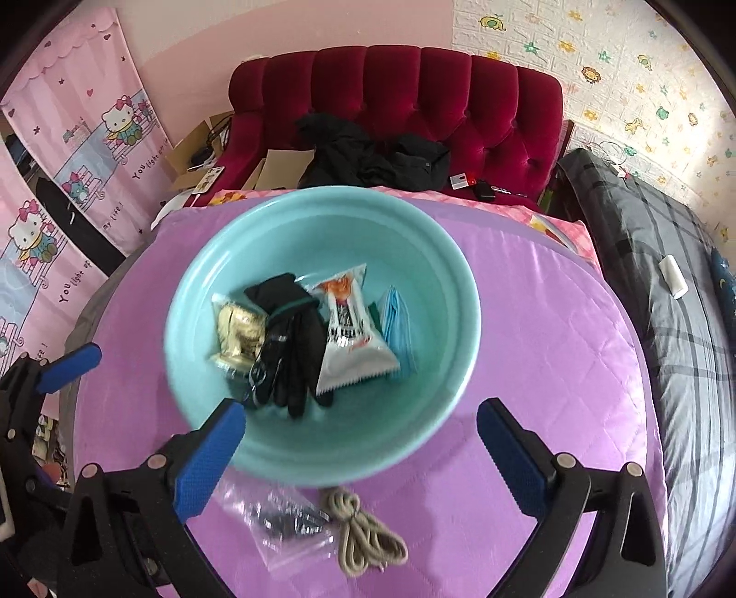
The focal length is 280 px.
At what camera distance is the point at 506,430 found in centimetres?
8.4

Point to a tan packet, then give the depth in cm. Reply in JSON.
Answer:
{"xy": [237, 331], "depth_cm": 26.4}

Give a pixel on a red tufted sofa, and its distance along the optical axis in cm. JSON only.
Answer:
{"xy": [414, 101], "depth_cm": 74.2}

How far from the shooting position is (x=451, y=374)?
0.19 m

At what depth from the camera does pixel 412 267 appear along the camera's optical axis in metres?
0.27

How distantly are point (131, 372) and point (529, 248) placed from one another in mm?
575

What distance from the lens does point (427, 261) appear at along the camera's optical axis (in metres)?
0.25

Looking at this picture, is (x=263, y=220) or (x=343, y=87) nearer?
(x=263, y=220)

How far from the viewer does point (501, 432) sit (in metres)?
0.09

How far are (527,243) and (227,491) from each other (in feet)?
1.58

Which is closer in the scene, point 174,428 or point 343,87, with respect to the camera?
point 174,428

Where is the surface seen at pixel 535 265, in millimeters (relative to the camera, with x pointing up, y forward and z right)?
(70, 317, 226)

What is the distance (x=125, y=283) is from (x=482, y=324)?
0.54 m

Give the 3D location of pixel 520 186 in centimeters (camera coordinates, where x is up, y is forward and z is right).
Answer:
(51.3, 88.2, 60.4)

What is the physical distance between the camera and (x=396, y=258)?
11.18 inches

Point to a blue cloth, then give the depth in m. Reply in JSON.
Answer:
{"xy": [398, 327], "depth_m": 0.271}

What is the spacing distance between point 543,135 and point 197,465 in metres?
1.16

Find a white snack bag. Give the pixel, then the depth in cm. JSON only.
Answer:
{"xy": [352, 336], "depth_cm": 24.8}

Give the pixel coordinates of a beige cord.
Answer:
(364, 529)

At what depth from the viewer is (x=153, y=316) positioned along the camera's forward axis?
32.6 cm

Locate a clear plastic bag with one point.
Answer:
[285, 525]

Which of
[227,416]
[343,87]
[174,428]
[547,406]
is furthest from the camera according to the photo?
[343,87]

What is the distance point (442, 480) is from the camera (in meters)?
0.23
